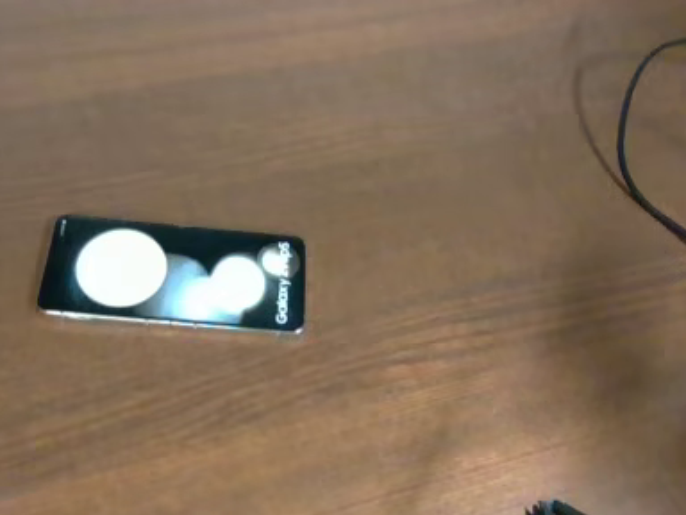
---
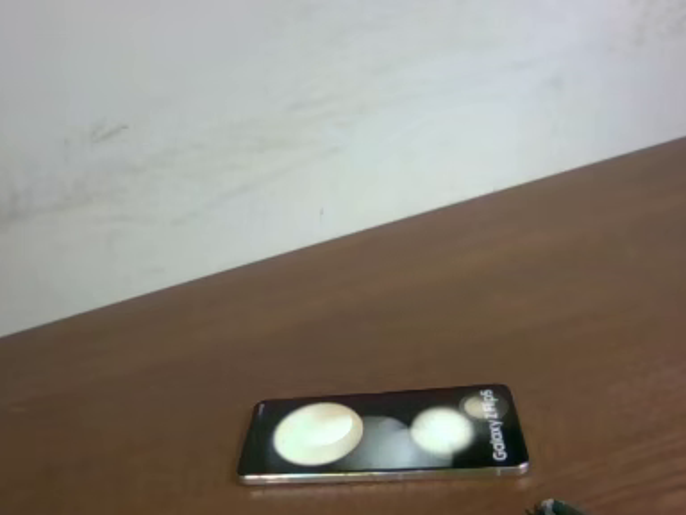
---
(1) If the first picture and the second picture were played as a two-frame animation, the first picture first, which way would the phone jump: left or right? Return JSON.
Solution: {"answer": "right"}
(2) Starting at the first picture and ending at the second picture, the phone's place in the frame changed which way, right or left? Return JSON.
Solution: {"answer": "right"}
